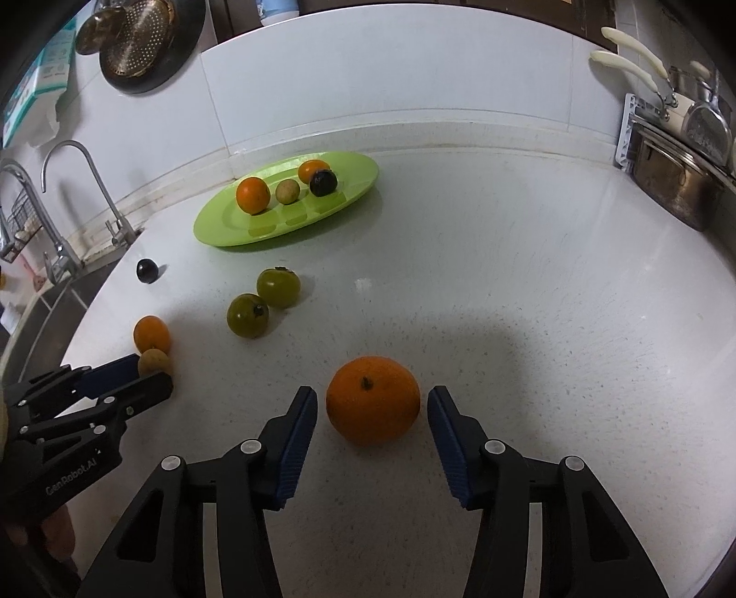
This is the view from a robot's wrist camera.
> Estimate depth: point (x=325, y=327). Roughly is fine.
Approximately 17 cm
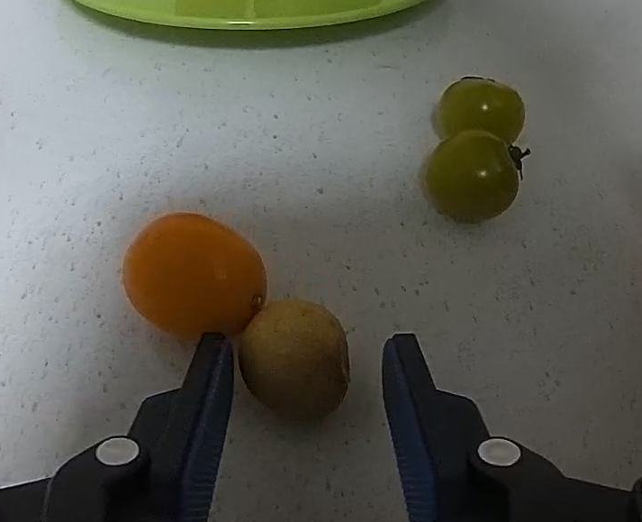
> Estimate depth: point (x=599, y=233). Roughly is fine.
Approximately 17 cm
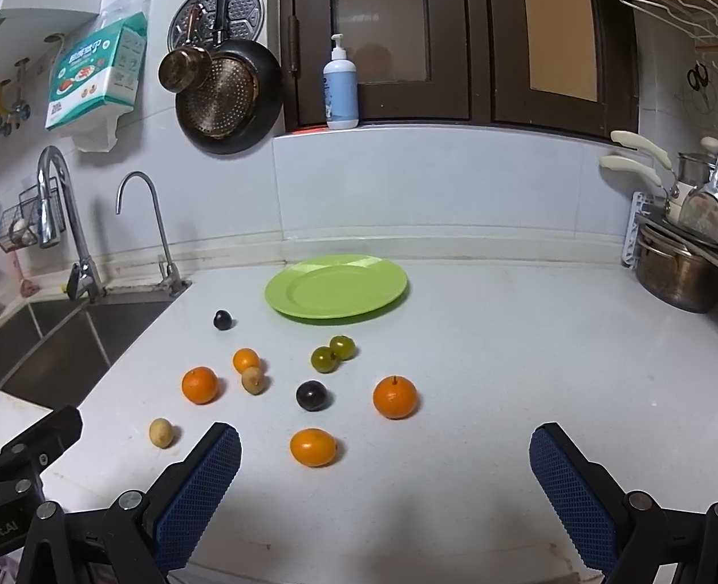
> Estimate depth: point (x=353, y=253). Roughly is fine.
Approximately 67 cm
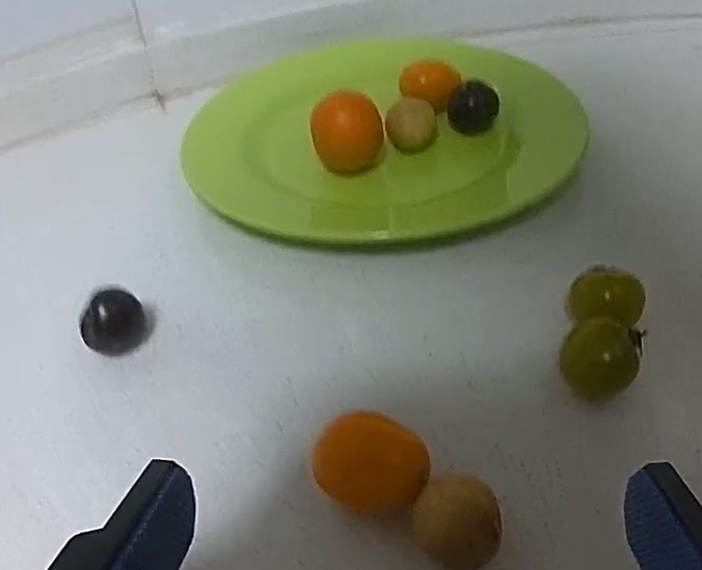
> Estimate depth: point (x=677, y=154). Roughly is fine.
Approximately 32 cm
